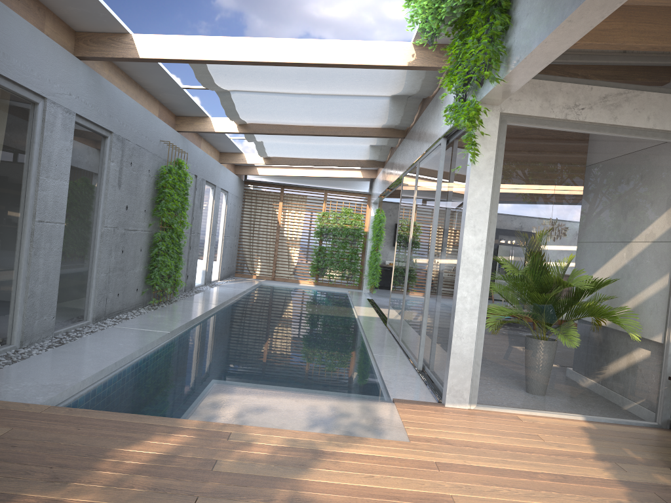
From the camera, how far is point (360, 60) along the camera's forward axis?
6411 millimetres

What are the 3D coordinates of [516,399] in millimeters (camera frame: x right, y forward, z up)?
(1626, 5235, -1331)

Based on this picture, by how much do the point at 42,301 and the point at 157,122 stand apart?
4.08m

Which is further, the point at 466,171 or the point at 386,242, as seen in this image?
the point at 386,242

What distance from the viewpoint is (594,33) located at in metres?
4.64

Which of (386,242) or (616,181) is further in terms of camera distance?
(386,242)

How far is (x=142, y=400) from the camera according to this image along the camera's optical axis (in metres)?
4.71

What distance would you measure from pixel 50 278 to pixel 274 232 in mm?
12578

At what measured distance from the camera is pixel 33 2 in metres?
5.47

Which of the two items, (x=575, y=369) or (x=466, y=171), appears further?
(x=466, y=171)

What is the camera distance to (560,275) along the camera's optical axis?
522 cm

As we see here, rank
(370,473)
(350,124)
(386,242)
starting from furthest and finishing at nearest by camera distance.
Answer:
1. (386,242)
2. (350,124)
3. (370,473)

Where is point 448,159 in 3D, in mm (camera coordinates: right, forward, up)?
(1309, 6729, 1066)

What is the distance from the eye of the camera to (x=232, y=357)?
6.73 meters

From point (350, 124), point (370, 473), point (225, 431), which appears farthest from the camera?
point (350, 124)

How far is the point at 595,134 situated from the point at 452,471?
3.31 m

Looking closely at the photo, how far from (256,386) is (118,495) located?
2718mm

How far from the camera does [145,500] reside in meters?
2.83

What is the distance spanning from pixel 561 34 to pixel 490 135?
1.62 meters

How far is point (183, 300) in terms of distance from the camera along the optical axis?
10.9 meters

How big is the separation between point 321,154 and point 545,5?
10423 millimetres

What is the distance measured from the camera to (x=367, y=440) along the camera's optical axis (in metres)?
4.04

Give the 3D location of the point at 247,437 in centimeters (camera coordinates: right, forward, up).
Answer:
(-58, 386, -123)
